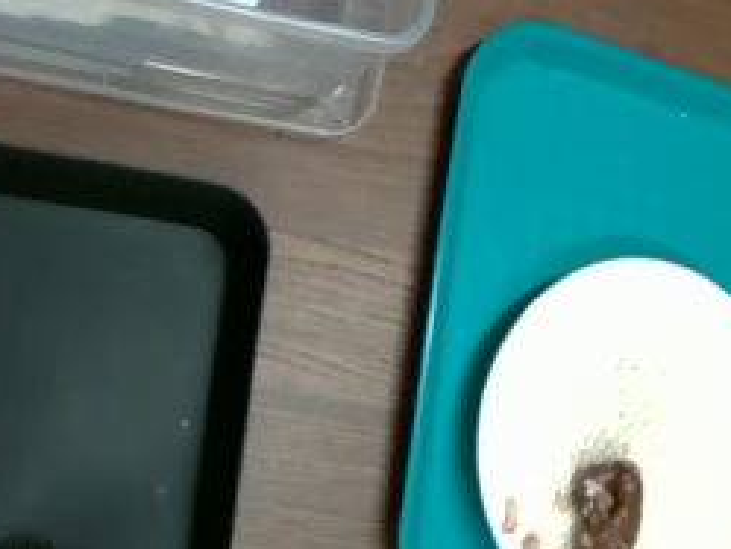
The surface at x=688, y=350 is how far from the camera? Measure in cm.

47.6 centimetres

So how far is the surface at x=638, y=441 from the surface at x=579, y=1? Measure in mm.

238 millimetres

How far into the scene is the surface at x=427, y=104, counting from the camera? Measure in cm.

46.9 centimetres

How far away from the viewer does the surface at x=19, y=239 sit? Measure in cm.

40.4 centimetres

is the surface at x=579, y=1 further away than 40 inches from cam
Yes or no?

no

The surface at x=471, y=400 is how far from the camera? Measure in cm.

44.6 centimetres

